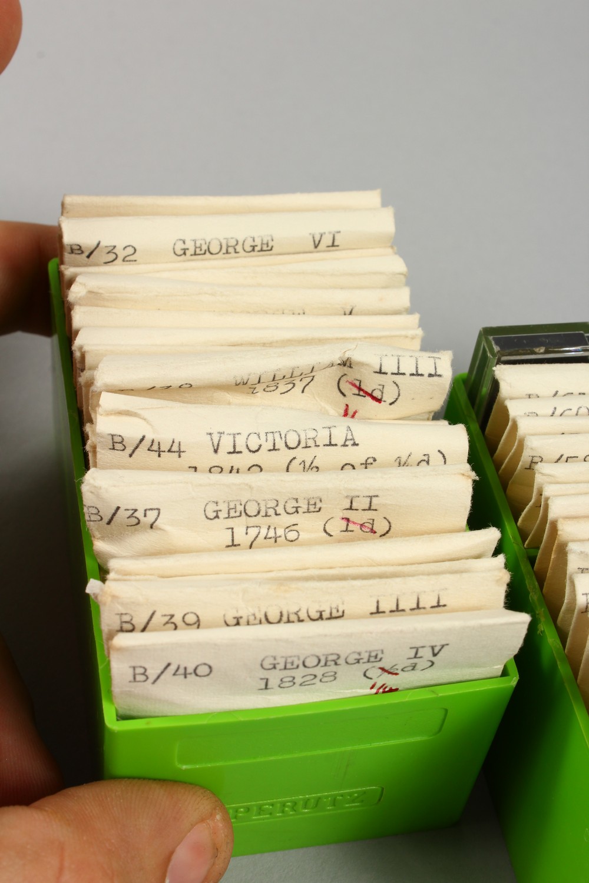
Between the cream coloured paper @ (308,660) and the green plastic box @ (293,743), how far is it? 1.6 cm
Guess how far the stack of paper packets @ (268,455) is from the lens. 21.3 cm
Any idea how far the stack of paper packets @ (268,455) is from point (228,699)? 3.2 cm
Checking: how far is point (379,301) from point (422,608)? 5.2 cm
